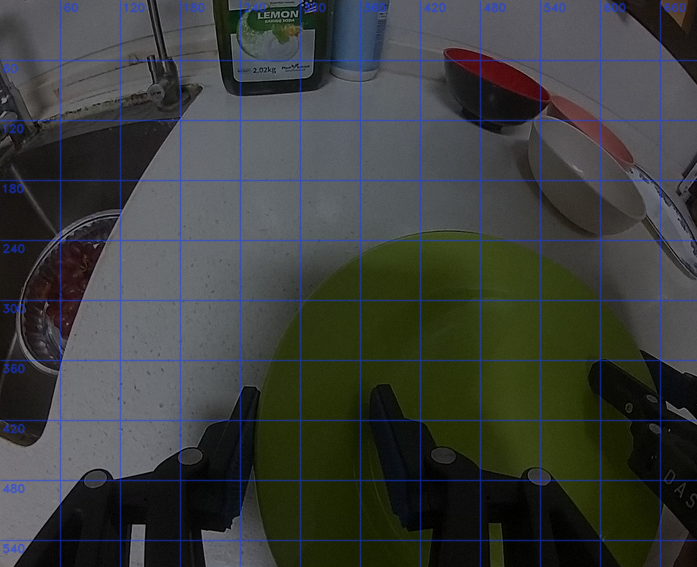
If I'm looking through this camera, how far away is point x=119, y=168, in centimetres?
32.3 cm

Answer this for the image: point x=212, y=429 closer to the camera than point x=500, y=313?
yes

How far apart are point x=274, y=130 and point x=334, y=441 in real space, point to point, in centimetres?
23.4 cm

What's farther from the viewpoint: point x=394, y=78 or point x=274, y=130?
point x=394, y=78

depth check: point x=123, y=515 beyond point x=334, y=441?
no

